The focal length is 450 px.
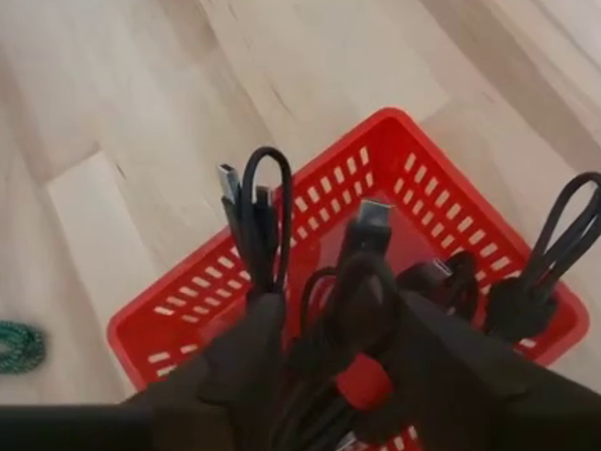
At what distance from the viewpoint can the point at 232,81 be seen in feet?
0.869

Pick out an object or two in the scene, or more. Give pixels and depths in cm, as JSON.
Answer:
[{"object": "basket", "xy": [414, 176], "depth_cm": 19.9}]

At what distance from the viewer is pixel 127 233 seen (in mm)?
254

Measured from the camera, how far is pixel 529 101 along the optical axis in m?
0.235

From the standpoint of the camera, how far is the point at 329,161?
18.6 cm

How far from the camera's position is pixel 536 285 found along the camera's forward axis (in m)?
0.155

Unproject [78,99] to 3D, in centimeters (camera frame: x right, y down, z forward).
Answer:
(-13.8, -7.8, 27.9)

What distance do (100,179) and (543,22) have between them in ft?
0.864

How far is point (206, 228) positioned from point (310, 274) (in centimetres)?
6.4

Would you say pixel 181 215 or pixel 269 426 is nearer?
pixel 269 426

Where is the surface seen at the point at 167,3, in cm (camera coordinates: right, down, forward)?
(-8.4, -14.0, 28.4)

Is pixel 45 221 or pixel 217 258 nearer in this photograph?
pixel 217 258

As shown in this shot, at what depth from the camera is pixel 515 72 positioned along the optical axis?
0.788ft

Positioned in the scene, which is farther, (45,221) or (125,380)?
(45,221)

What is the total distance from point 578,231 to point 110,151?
24.1cm

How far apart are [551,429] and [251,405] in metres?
0.040

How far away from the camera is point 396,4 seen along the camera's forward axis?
10.21 inches

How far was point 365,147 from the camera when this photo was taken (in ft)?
0.640
